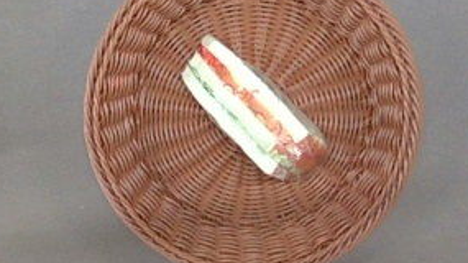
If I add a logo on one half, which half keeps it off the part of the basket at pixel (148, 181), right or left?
right
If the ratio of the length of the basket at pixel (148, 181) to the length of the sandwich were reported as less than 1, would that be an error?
yes
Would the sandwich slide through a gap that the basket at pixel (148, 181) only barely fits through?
yes
